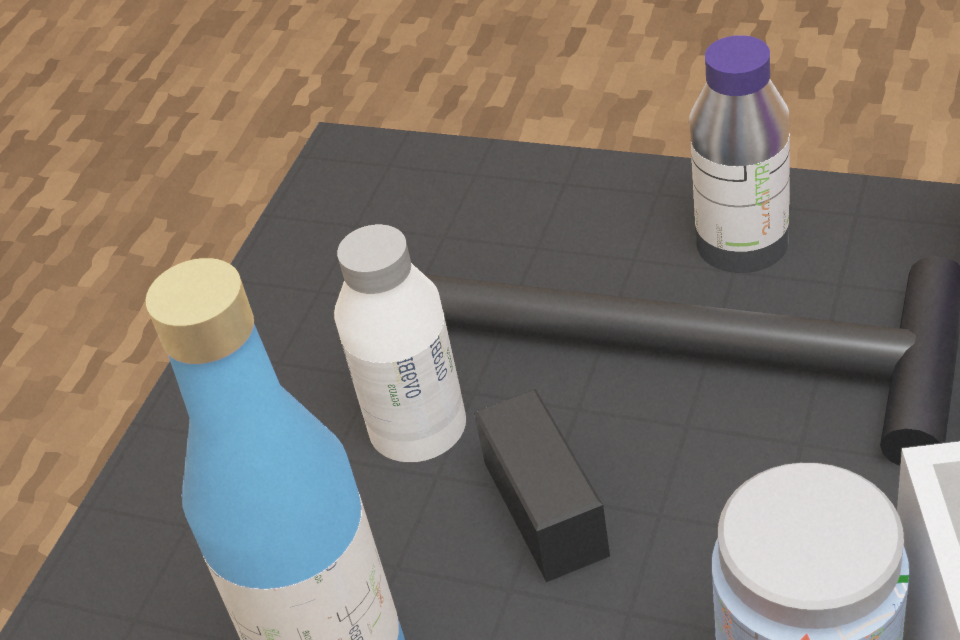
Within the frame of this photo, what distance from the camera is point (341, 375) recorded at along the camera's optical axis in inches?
29.93

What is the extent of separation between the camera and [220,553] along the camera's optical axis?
1.709 ft

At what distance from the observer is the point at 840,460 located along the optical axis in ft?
2.23

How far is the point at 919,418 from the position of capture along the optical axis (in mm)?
655

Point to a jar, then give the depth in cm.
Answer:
(809,558), 49.8 cm

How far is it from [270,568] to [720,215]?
1.073ft

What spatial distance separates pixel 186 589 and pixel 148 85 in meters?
1.88

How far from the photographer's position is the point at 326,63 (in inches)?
95.07

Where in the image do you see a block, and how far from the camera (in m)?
(542,485), 0.642 m

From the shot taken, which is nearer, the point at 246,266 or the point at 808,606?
the point at 808,606

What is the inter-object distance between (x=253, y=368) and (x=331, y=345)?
29.3cm

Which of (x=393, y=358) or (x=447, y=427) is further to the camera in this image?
(x=447, y=427)

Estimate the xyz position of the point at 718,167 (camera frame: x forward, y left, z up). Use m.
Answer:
(0.727, -0.114, 0.073)

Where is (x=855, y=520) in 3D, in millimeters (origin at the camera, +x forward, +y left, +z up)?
(506, -125, -67)

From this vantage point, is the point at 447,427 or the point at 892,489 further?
the point at 447,427

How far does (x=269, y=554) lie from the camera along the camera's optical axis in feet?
1.69

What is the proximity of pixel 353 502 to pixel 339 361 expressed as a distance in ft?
0.78

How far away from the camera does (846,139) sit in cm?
210.3

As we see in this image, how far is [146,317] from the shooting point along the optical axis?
204.7 centimetres
